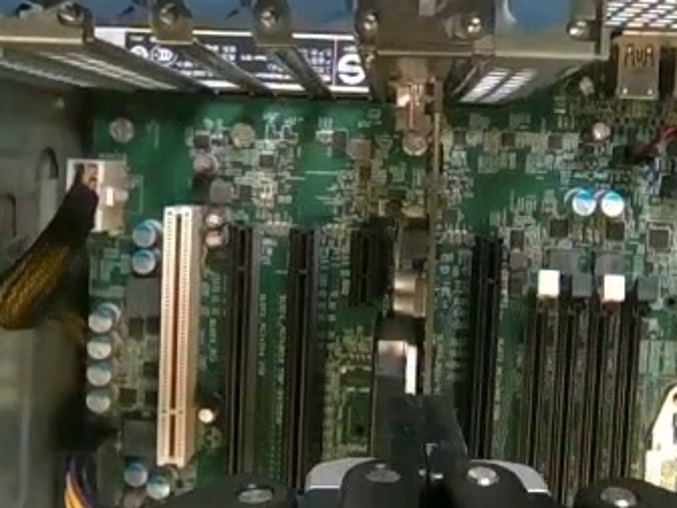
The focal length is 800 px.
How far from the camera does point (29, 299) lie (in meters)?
0.209

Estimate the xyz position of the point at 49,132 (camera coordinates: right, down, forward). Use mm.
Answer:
(-93, -40, 256)

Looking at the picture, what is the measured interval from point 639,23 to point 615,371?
0.115 metres

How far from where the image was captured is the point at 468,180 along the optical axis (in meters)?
0.265

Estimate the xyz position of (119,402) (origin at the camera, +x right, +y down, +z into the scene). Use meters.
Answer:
(-0.075, 0.051, 0.276)

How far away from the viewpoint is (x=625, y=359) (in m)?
0.264

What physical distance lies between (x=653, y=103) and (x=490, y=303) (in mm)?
84

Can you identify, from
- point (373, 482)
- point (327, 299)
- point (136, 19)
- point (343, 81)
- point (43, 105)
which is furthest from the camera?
point (327, 299)

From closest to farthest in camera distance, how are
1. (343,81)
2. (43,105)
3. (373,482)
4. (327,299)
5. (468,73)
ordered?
(373,482) → (468,73) → (343,81) → (43,105) → (327,299)

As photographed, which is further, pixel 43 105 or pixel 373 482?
pixel 43 105

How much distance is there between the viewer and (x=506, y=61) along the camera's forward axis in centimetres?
15.9

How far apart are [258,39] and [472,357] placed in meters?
0.148

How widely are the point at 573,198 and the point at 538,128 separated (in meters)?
0.026

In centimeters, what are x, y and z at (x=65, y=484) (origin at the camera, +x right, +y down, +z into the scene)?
(-8.6, 7.2, 25.5)

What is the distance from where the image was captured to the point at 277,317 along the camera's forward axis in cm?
27.3

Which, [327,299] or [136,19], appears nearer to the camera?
[136,19]

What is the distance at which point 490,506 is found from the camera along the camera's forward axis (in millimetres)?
105

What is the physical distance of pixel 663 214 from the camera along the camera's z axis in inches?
10.28

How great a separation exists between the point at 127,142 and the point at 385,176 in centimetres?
8.9

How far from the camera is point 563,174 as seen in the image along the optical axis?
262mm

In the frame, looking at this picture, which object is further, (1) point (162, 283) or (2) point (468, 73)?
(1) point (162, 283)

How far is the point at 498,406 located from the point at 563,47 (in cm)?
15.0

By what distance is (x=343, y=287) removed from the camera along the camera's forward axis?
0.271 m
